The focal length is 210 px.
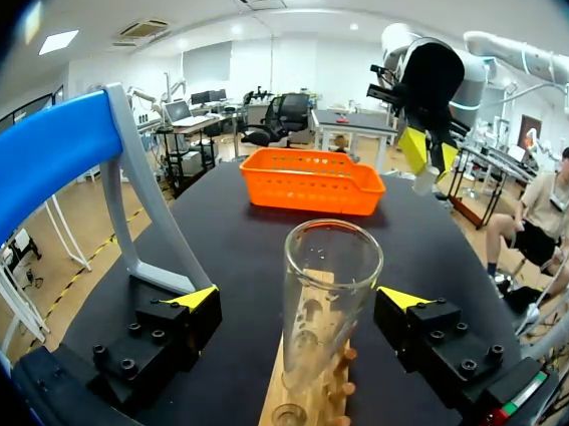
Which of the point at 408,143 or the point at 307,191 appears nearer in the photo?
the point at 408,143

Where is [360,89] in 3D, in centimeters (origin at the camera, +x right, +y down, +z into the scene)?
(177.2, -294.4, 421.4)

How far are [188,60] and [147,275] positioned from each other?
6556 mm

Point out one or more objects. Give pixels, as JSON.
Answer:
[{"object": "test tube", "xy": [331, 303]}]

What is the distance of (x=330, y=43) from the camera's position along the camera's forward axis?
371.1 centimetres

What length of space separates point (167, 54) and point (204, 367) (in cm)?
661.5

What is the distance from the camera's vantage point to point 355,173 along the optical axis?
1.658ft

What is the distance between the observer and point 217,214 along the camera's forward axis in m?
0.433

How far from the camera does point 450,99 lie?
0.167 metres

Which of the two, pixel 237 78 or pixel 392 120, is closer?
pixel 392 120

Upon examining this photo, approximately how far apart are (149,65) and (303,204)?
5.876 m

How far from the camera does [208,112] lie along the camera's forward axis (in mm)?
4640

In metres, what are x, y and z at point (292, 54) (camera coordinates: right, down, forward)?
(0.132, -3.739, 4.008)

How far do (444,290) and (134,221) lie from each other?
7.451 feet

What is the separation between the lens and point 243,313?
24.3 cm

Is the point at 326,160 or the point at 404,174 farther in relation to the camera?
the point at 404,174

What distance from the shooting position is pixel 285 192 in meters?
0.423

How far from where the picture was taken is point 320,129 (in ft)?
5.247
